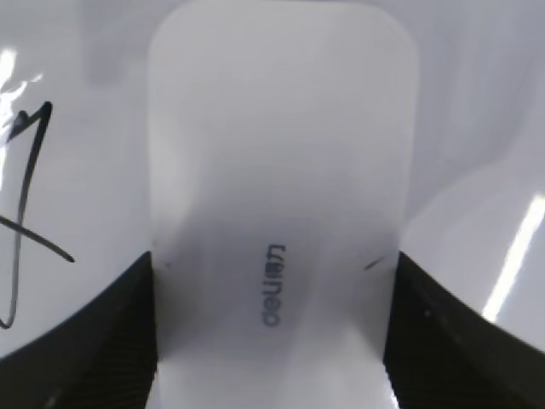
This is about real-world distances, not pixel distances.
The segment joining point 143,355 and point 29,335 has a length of 75 mm.
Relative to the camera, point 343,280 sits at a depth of 104 mm.
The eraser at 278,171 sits 96 mm from the camera.
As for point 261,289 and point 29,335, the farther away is point 29,335.
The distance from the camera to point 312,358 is 110 mm.
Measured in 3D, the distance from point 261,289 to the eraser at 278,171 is 29 mm.
